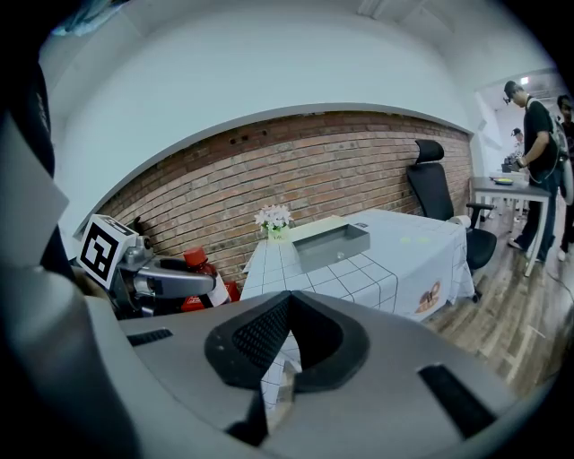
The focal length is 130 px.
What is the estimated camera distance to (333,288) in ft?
0.969

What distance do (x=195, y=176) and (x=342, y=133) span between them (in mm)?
977

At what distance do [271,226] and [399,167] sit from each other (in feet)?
3.499

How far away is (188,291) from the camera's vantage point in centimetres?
13.8

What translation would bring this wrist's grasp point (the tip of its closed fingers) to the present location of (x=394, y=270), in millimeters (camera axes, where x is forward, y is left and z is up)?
(174, -269, -56)

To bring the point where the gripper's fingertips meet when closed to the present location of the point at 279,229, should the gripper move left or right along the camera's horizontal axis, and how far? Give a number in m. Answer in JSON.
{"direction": "left", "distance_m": 0.039}

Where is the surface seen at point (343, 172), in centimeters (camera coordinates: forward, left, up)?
(80.3, -34.7, 34.9)

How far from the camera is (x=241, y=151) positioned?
2.363ft

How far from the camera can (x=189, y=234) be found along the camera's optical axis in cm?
78.8

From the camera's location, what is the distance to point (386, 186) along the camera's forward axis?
85.1 centimetres

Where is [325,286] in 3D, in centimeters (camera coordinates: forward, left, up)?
(31.0, -8.8, -14.6)

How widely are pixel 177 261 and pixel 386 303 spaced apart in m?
0.437

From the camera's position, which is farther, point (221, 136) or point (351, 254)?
point (221, 136)

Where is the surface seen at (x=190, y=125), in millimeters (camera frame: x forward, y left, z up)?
(523, 522, 541)

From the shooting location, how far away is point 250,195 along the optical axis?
78.0cm

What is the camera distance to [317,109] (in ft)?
2.101

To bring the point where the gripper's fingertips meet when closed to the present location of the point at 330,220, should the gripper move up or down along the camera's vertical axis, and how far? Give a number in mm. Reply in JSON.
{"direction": "up", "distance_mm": 84}

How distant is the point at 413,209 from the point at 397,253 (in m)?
0.974

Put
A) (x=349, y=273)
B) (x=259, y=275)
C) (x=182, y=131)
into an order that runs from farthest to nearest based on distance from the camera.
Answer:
1. (x=182, y=131)
2. (x=259, y=275)
3. (x=349, y=273)

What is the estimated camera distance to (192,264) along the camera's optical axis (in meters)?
0.167

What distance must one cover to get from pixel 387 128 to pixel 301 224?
3.280 ft

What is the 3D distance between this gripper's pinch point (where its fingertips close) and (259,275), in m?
0.362

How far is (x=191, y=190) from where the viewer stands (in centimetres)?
73.4

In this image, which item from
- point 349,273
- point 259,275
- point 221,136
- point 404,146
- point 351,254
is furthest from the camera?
point 404,146

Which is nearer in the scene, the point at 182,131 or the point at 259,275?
the point at 259,275

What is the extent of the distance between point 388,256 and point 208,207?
0.923m

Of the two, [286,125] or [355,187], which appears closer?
[286,125]
